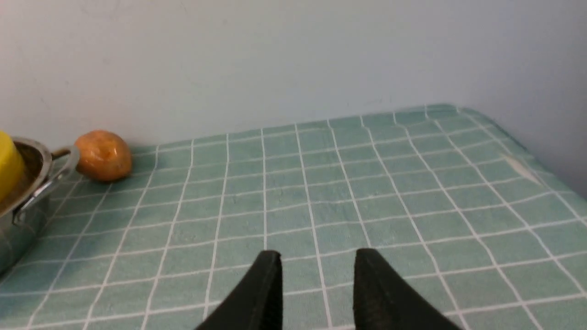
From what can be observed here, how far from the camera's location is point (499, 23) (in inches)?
21.02

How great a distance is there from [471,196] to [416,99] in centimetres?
21.3

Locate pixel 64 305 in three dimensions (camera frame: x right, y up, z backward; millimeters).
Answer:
(-203, -113, -357)

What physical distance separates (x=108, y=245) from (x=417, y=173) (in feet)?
1.108

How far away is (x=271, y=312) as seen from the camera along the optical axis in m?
0.098

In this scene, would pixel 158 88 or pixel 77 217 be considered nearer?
pixel 77 217

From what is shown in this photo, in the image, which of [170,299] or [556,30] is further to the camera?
[556,30]

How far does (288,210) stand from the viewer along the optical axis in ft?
1.439

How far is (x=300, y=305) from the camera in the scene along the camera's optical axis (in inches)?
13.00

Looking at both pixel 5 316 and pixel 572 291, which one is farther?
pixel 5 316

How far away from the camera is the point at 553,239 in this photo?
364mm

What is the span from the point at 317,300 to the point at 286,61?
0.329m

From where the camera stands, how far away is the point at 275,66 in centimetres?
54.9

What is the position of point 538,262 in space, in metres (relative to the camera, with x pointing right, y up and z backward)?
(0.193, -0.074, -0.343)

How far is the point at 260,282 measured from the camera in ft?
0.310

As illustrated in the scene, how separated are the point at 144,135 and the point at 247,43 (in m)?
0.197

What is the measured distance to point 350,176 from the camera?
483mm

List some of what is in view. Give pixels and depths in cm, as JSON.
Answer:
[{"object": "pot", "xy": [18, 220], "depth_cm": 37.7}]
